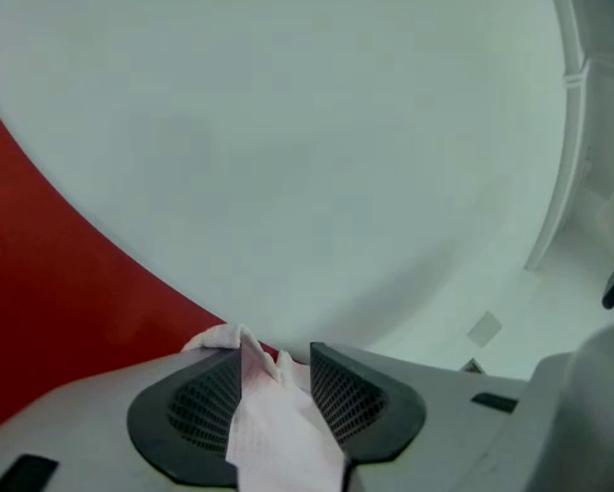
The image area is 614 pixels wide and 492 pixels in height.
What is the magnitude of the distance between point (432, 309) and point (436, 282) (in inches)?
5.26

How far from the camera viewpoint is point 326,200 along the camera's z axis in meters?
0.18

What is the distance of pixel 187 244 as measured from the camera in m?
0.14

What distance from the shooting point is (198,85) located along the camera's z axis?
3.66 inches

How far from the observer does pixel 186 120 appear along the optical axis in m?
0.10

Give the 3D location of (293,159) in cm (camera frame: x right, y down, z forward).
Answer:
(-1.0, -6.8, 14.5)

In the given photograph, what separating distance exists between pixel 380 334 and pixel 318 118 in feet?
1.39

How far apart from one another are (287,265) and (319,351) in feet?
0.36

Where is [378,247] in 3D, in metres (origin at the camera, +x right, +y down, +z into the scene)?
(0.088, 0.001, 0.236)

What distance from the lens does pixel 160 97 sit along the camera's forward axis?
86mm

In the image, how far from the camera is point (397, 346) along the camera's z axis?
19.73 inches

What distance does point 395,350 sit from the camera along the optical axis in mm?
519

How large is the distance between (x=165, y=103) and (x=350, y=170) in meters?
0.15

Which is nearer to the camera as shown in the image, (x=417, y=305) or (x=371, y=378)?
(x=371, y=378)

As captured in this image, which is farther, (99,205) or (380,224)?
(380,224)

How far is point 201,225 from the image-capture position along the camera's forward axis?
143 mm

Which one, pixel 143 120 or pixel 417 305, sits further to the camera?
pixel 417 305

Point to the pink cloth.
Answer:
[279, 439]
